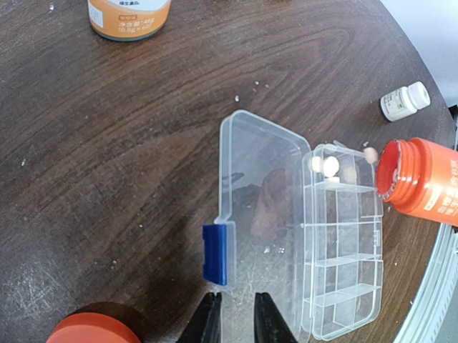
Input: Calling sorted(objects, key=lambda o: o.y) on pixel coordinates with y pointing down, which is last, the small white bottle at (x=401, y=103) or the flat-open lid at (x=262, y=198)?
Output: the flat-open lid
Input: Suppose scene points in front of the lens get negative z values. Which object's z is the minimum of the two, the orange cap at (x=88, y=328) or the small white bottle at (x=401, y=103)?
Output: the small white bottle
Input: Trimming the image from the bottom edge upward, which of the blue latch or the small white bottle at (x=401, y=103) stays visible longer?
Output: the small white bottle
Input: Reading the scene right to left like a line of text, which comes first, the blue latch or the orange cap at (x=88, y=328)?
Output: the blue latch
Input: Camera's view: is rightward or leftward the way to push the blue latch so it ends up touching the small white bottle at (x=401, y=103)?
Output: rightward
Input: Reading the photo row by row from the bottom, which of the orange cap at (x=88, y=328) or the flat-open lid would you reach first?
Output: the orange cap
